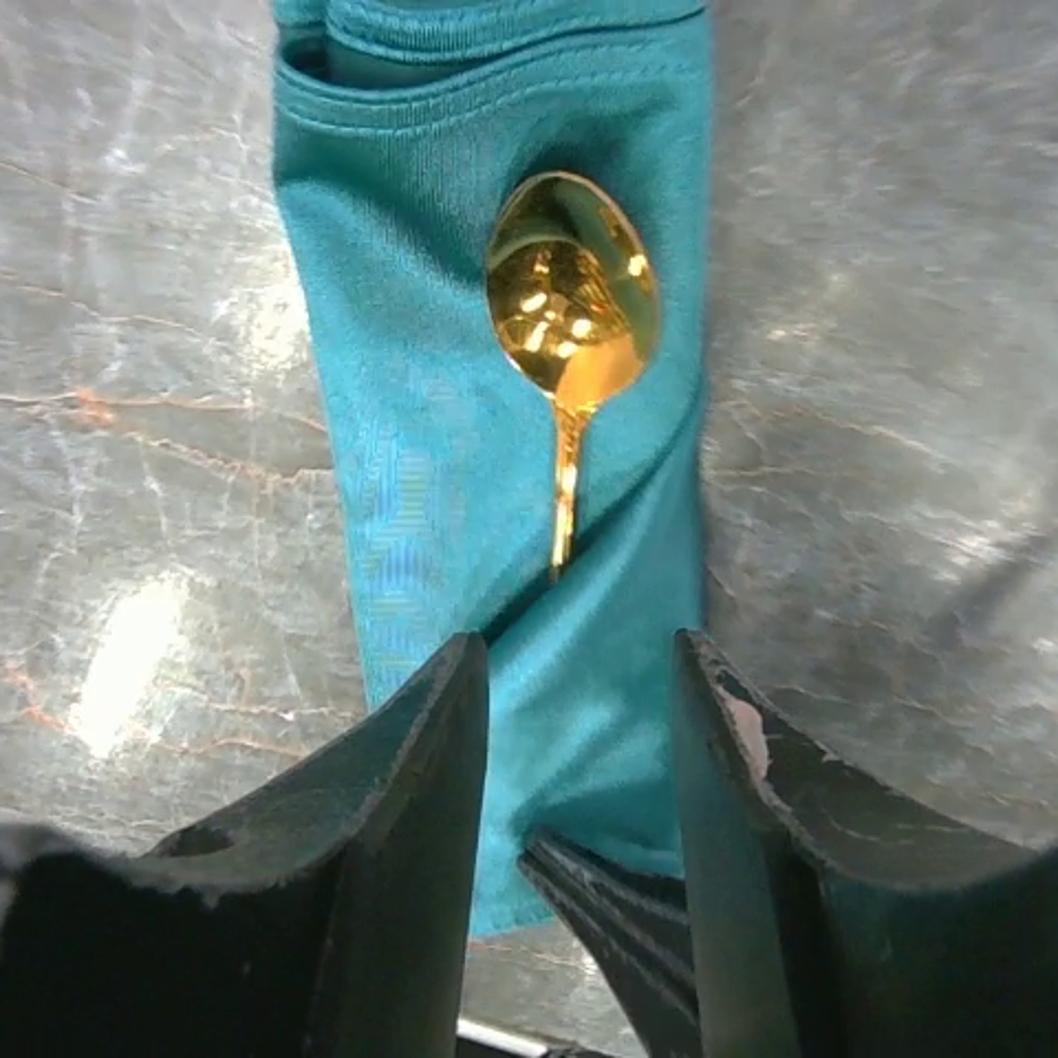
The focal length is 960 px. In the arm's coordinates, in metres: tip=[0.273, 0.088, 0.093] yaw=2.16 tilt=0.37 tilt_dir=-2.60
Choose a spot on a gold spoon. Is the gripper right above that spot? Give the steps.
Gold spoon: pixel (569, 265)
Going straight down, the gripper lands at: (572, 467)
Gap right in the image: about 0.001 m
Gap up in the image: about 0.046 m
Image right, in the arm's axes = (cos(yaw), sin(yaw)) = (cos(2.16), sin(2.16)) = (-0.556, 0.831)
Image up, in the arm's axes = (-sin(yaw), cos(yaw)) = (-0.831, -0.556)
Move = gap right * image right + gap up * image up = 0.001 * (-0.556, 0.831) + 0.046 * (-0.831, -0.556) = (-0.039, -0.025) m
Target = tip + move = (0.273, 0.088) + (-0.039, -0.025) = (0.234, 0.063) m
Length of the move = sqrt((-0.039)^2 + (-0.025)^2) = 0.046 m
Lined up (within 0.02 m)? 0.046 >= 0.02, so no
